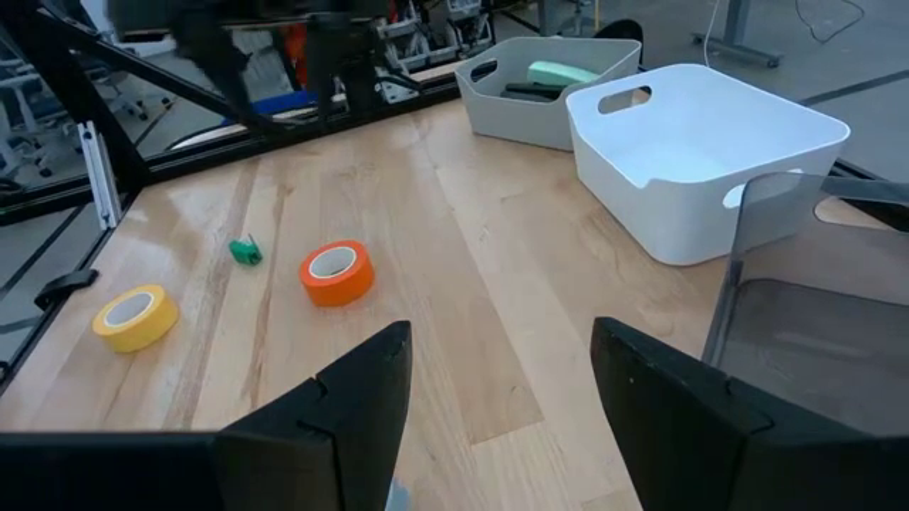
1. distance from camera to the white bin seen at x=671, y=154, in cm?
Estimated at 47.0 cm.
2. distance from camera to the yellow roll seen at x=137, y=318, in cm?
Estimated at 39.0 cm.
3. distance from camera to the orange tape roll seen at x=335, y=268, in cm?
Estimated at 40.8 cm.
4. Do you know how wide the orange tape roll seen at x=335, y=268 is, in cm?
Probably around 5.8 cm.
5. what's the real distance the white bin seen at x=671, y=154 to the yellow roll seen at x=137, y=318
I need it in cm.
My estimate is 52.7 cm.
